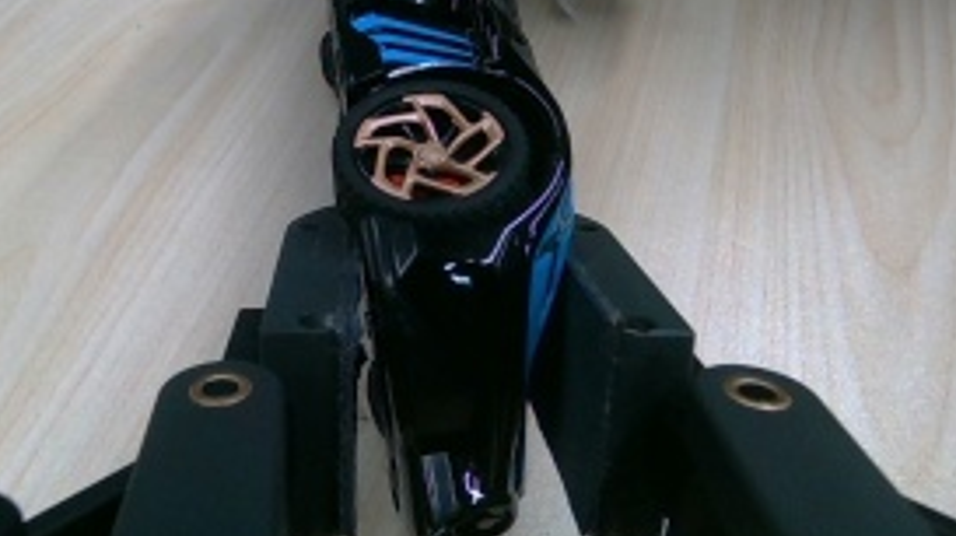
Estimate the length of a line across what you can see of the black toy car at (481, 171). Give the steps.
Physical size ~ 2.2 cm
Endpoints: (339, 186), (569, 162)
Size in pixels = sqrt((569 - 339)**2 + (186 - 162)**2) = 231 px
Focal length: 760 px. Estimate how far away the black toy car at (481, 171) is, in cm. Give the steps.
Depth = focal length * physical size / size in pixels = 760 * 2.2 / 231 = 7.2 cm
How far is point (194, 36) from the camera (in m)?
0.200
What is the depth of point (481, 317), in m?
0.068
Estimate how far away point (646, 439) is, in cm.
7.1
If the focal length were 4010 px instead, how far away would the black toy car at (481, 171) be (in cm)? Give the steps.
Depth = focal length * physical size / size in pixels = 4010 * 2.2 / 231 = 38.2 cm
